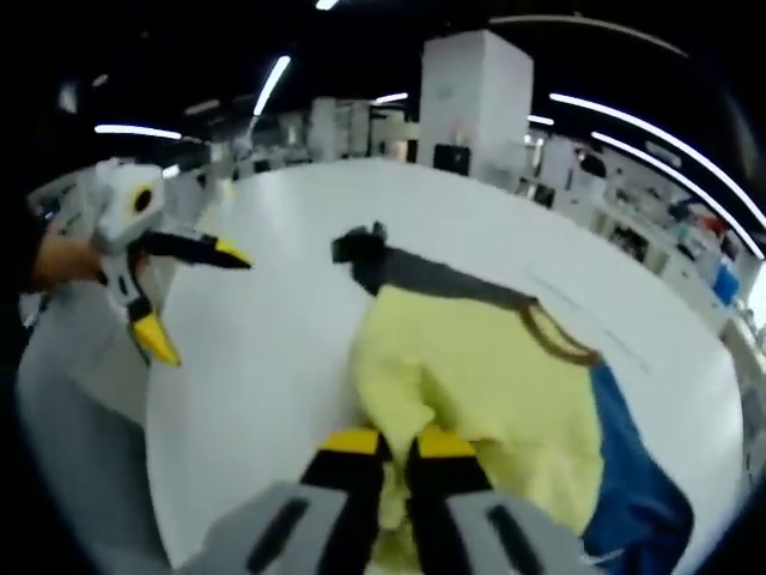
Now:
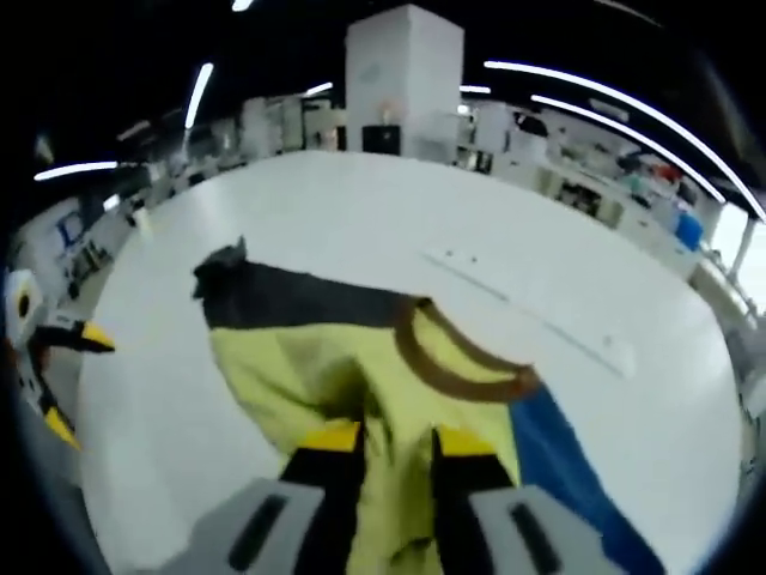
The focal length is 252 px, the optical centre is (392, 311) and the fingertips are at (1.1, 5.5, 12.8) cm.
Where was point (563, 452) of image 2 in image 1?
[621, 411]
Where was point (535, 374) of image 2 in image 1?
[601, 357]
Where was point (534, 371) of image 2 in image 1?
[600, 355]
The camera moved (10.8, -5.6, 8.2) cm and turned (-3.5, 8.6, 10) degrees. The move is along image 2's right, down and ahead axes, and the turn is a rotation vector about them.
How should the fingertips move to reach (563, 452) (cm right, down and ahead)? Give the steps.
In image 1: (621, 411)
Lens distortion: too large to triangulate
Depth by eye ≈ 13.6 cm
Right of the camera ≈ 12.9 cm
Down from the camera ≈ 10.6 cm
From the fingertips = (right, down, depth) - fingertips = (12.9, 10.6, 13.6) - (1.1, 5.5, 12.8) = (11.8, 5.1, 0.8) cm
Is that point where the fingertips would close? no
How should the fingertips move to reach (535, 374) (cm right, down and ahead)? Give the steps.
In image 1: (601, 357)
Lens distortion: too large to triangulate
Depth by eye ≈ 18.6 cm
Right of the camera ≈ 12.3 cm
Down from the camera ≈ 5.4 cm
From the fingertips = (right, down, depth) - fingertips = (12.3, 5.4, 18.6) - (1.1, 5.5, 12.8) = (11.2, -0.1, 5.8) cm
Is that point where the fingertips would close? no
